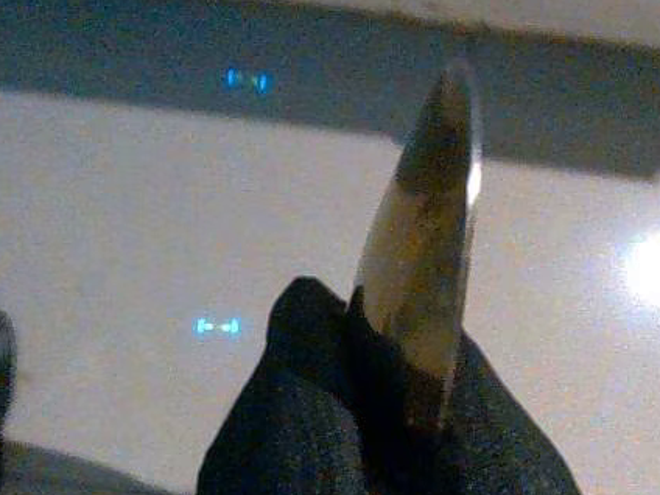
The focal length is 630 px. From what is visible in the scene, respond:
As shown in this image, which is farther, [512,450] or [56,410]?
[56,410]

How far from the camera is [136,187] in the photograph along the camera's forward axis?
59.5 cm

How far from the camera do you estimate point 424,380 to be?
0.220 ft

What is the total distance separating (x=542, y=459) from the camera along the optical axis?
65 millimetres

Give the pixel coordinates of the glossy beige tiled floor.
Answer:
(97,204)

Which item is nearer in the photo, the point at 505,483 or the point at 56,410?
the point at 505,483

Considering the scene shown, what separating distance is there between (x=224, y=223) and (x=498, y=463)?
54.3 centimetres

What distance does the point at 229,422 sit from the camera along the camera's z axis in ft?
0.219

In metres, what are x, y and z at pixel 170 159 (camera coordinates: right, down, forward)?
(-0.154, -0.085, 0.598)

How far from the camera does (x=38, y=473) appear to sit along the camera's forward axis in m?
0.560

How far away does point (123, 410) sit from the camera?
56.5 centimetres

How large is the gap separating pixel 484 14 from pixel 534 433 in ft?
1.785

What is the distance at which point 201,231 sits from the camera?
590 mm

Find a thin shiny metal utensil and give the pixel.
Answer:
[428, 220]

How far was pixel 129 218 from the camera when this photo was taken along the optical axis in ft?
1.942

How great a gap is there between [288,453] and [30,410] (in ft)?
1.919

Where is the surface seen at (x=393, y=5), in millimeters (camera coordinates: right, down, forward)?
(54, -213, 553)

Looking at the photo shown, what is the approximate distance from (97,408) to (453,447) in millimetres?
564
